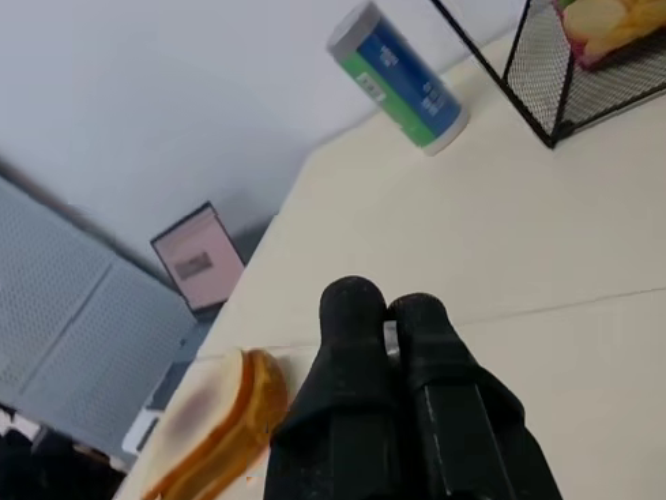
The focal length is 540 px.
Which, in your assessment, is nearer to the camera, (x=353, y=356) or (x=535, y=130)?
(x=353, y=356)

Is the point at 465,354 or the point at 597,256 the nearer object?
the point at 465,354

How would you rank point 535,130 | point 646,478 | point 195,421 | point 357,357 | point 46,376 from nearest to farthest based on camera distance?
point 357,357, point 646,478, point 535,130, point 195,421, point 46,376

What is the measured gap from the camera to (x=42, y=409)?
1.35 metres

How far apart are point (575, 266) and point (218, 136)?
0.77 metres

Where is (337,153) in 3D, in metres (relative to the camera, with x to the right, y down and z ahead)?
(0.006, -0.141, 0.802)

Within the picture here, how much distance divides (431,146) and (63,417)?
1273 mm

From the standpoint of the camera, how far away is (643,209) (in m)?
0.31

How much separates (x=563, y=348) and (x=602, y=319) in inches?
0.97

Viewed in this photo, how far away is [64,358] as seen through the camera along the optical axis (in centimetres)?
139.9

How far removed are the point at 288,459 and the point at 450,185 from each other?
17.55 inches

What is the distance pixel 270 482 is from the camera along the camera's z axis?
0.205ft

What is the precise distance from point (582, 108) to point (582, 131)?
0.03m

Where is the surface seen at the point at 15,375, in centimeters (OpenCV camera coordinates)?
(-80.6, 31.8, 132.6)

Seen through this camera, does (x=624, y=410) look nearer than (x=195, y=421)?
Yes

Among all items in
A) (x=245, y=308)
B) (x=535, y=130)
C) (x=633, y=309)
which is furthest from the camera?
(x=245, y=308)

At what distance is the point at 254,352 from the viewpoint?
49.9 cm

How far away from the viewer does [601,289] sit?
29.1cm

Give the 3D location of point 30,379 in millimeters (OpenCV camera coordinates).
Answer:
(-777, 333, 1343)

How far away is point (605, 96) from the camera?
39.9 cm

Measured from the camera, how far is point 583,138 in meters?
0.39

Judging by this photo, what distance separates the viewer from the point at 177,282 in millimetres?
1282

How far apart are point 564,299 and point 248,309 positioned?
1.466 ft
